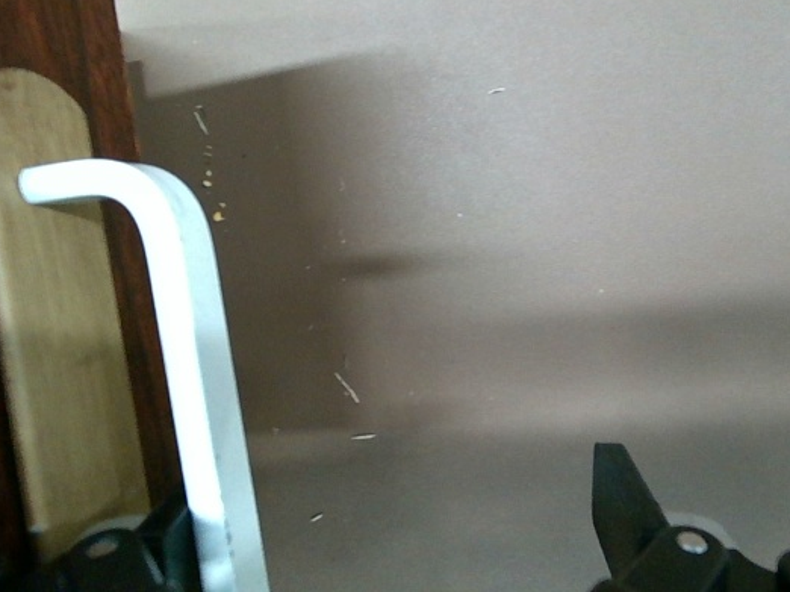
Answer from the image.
### Looking through the gripper camera, what's the vertical distance between the gripper's aim line and the handle at [197, 365]? No need to be exact.
Up by 0.04 m

### How far does the camera sit from the handle at [197, 365]? No need to be exact.
0.12 m

### The gripper must shift which way to line up with the handle at [197, 365], left or right?
Left

